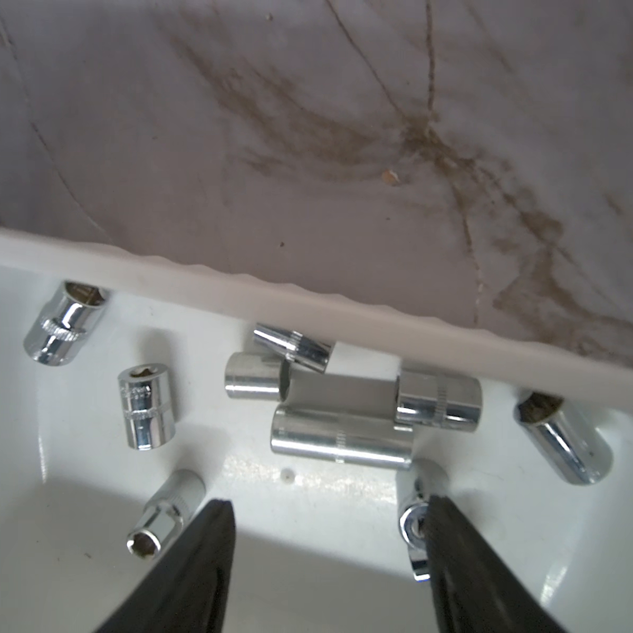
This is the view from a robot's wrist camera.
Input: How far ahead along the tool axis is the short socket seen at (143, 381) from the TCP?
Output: 4.1 centimeters
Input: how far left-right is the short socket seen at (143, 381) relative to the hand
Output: 6.8 centimeters to the left
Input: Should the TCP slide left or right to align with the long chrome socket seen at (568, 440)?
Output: right
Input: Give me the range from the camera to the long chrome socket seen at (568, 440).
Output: 10.6 centimeters
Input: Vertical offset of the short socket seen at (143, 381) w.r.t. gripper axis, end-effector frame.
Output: 1.1 centimeters up
